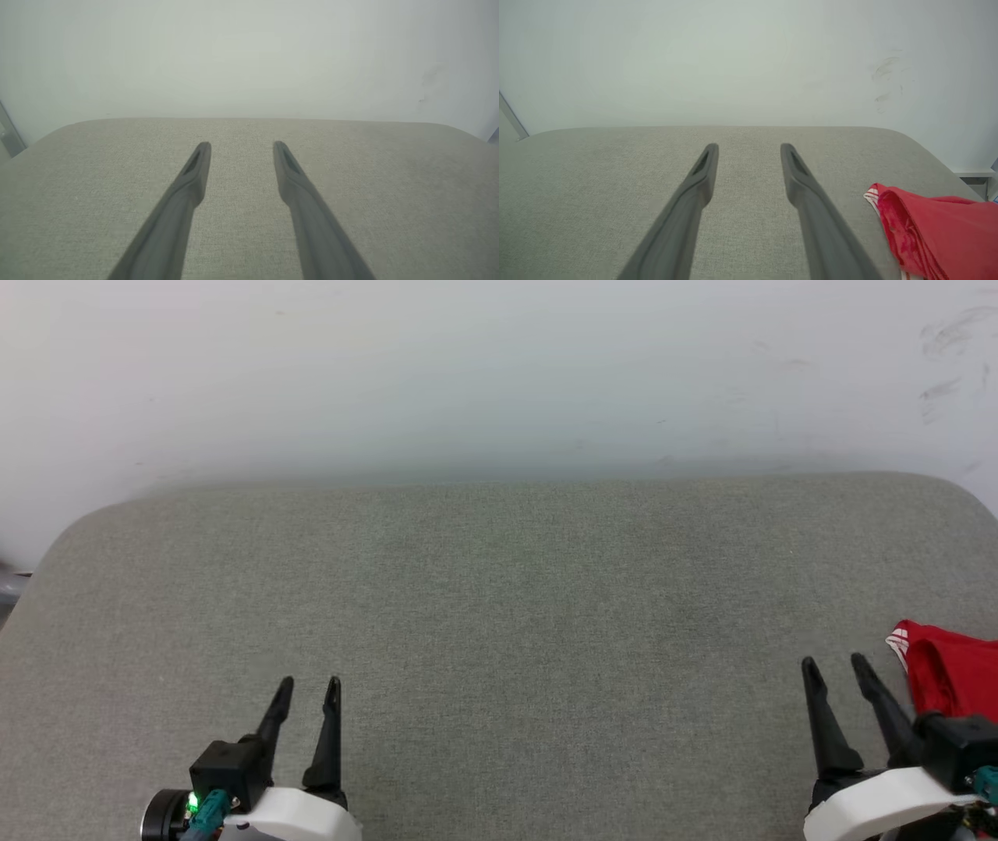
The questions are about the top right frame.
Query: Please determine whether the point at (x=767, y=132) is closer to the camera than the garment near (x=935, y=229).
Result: no
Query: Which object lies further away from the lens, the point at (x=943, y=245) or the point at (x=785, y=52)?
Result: The point at (x=785, y=52) is deeper.
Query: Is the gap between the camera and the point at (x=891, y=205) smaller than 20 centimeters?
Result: no
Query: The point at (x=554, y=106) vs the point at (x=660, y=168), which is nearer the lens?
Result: The point at (x=660, y=168) is nearer the lens.
